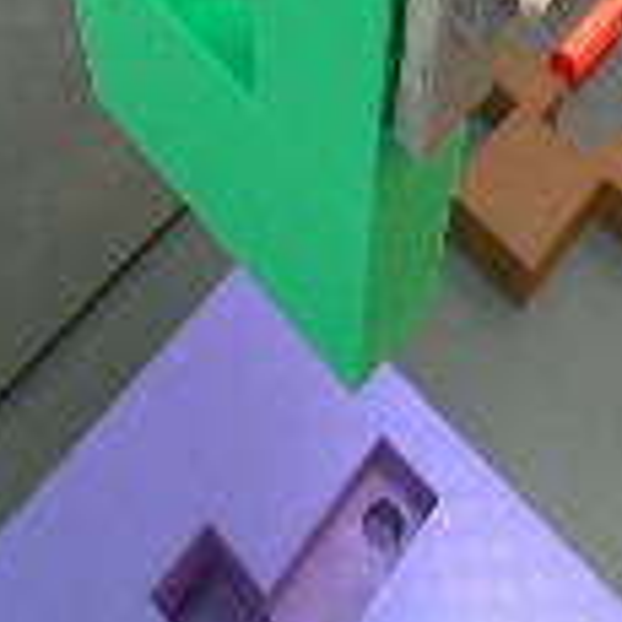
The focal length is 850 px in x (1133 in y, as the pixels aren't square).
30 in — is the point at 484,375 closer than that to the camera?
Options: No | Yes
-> Yes
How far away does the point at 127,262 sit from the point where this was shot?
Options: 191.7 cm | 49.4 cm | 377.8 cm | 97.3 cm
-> 49.4 cm
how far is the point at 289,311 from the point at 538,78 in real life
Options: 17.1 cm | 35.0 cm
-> 35.0 cm
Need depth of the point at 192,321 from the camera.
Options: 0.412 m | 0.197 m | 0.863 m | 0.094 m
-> 0.412 m
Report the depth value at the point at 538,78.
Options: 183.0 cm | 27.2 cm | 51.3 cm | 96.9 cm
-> 51.3 cm
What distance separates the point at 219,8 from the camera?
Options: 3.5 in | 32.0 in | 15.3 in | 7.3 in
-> 7.3 in
